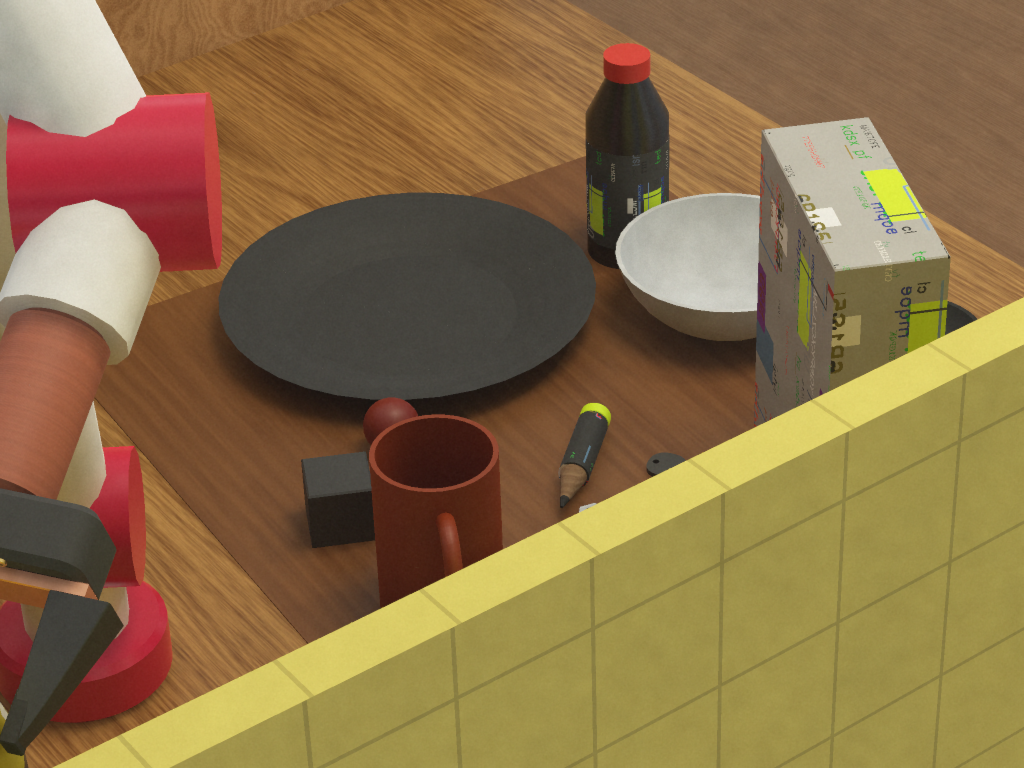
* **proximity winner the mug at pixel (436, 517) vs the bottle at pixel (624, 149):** The mug.
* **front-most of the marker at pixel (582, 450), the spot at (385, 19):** The marker at pixel (582, 450).
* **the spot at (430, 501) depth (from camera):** 1.5 meters.
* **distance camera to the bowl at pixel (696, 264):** 1.8 meters.
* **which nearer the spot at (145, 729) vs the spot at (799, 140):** The spot at (145, 729).
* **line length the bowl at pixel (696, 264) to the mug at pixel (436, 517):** 0.4 meters.
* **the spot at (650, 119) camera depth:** 1.8 meters.
